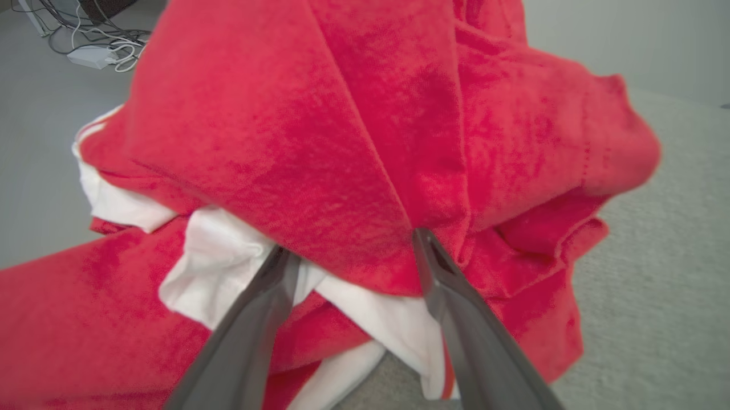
What's the camera's distance to the point at <670, 380>? [centimeters] Answer in a sentence.
Answer:
Its depth is about 9.4 centimeters.
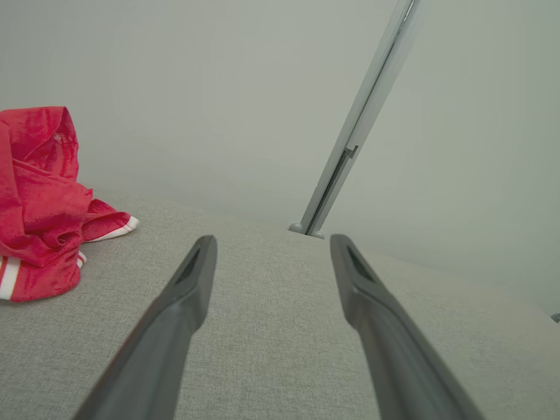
What's the camera's distance to the point at <156, 21>? [centimeters] Answer in a sentence.
Answer:
Its depth is about 61.2 centimeters.
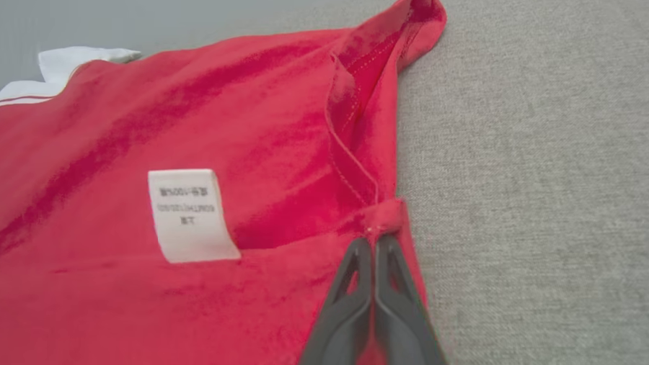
What's the camera's distance to the point at <431, 167>? [centimeters] Answer in a sentence.
Answer:
Its depth is about 14.4 centimeters.
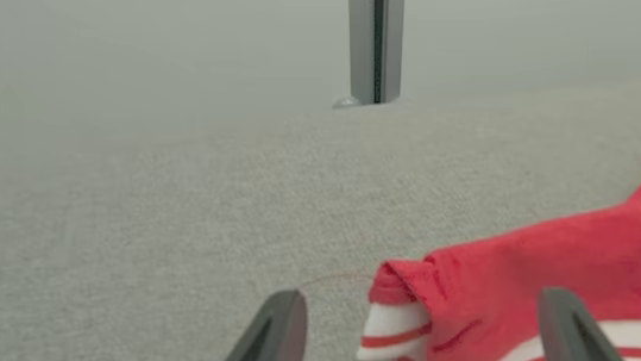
What's the camera's distance to the point at <470, 86>? [centimeters] Answer in a sentence.
Answer:
Its depth is about 76.6 centimeters.
